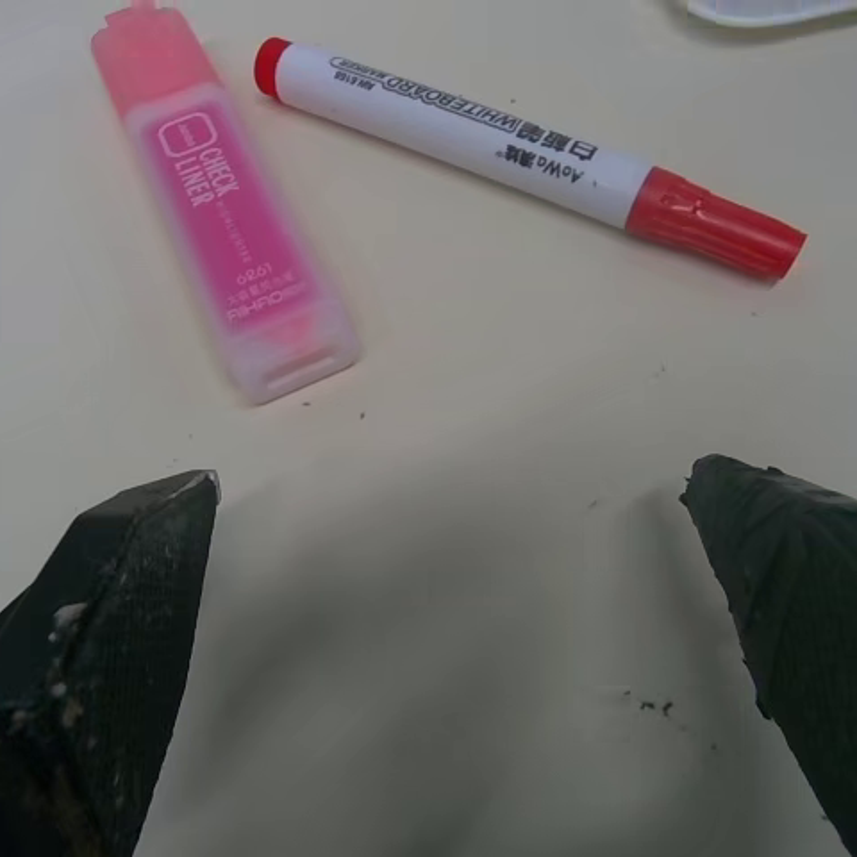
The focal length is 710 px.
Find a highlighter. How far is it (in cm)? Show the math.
Pixel: (225, 270)
Edges: (167, 217), (264, 172)
Apparent size = √((264 - 167)² + (217 - 172)²) = 107 px
Actual size ≈ 2.1 cm
Depth = focal length · actual size / apparent size = 710 · 2.1 / 107 = 13.9 cm
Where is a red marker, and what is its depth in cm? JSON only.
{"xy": [525, 156], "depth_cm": 14.4}
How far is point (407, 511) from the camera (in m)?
0.124
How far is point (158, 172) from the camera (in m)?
0.146
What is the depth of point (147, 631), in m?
0.075
